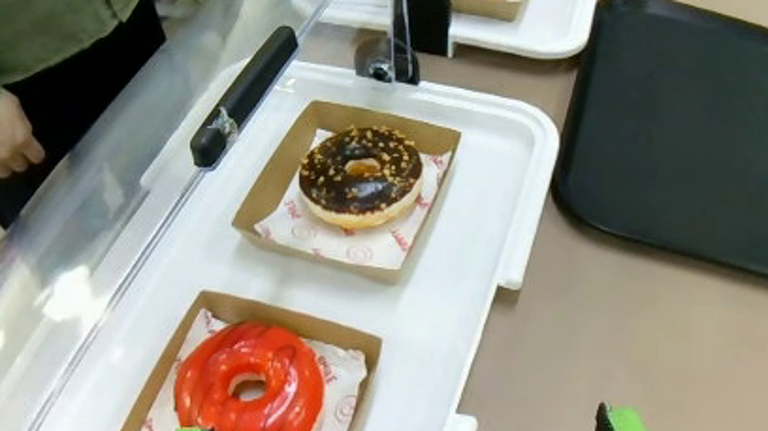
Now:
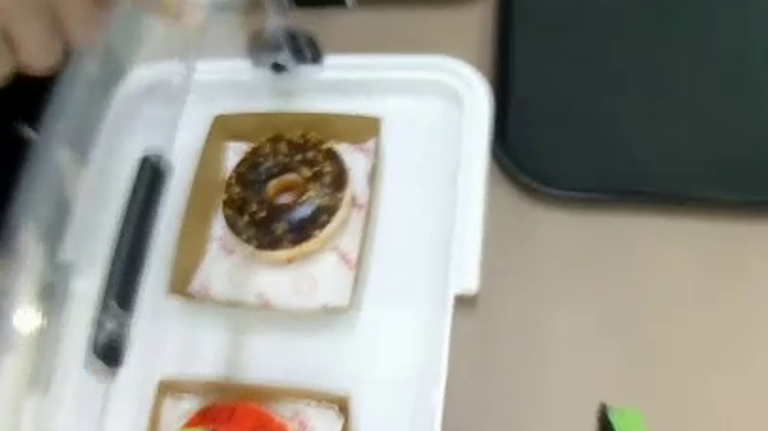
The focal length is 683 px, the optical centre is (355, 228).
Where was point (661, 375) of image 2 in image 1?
[676, 400]
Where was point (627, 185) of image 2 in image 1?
[667, 237]
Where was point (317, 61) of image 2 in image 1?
[414, 82]
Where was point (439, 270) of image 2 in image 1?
[485, 266]
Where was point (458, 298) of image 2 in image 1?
[500, 289]
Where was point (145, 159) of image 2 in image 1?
[284, 29]
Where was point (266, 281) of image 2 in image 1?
[324, 242]
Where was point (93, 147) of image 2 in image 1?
[228, 37]
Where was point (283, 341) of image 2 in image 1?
[326, 295]
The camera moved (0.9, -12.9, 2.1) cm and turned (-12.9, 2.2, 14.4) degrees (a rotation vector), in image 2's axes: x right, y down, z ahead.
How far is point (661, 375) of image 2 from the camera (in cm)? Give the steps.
In image 1: (676, 400)
Lens distortion: too large to triangulate
Estimated depth ≈ 40.2 cm
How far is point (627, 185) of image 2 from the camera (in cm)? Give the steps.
In image 1: (667, 237)
Lens distortion: too large to triangulate
Estimated depth ≈ 45.7 cm
